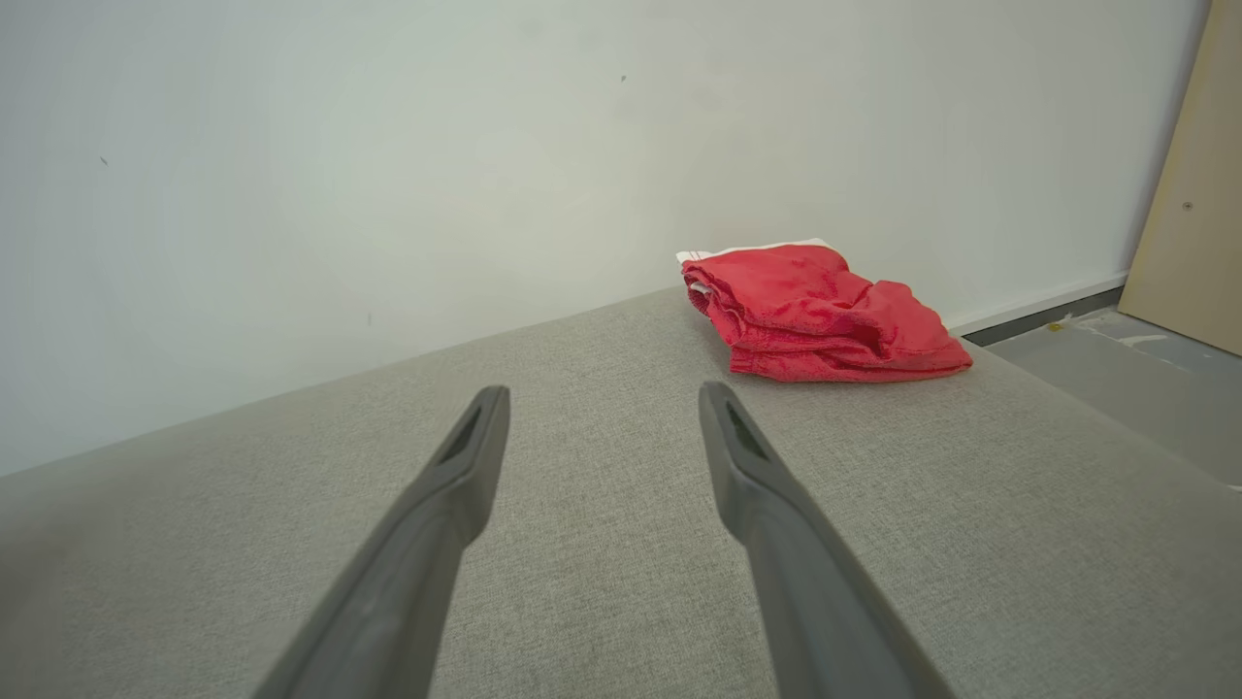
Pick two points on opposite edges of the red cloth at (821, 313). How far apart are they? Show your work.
Real size ≈ 14.9 cm
Endpoints: (703, 312), (937, 314)
Size in pixels = √((937 − 703)² + (314 − 312)²) = 234 px
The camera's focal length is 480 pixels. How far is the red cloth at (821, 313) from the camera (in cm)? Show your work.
Depth = focal length × real size / size in pixels = 480 × 14.9 / 234 = 30.6 cm
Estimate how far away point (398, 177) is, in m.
0.539
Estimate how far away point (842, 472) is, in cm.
23.6
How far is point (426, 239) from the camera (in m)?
0.574
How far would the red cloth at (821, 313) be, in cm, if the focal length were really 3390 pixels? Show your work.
Depth = focal length × real size / size in pixels = 3390 × 14.9 / 234 = 215.9 cm
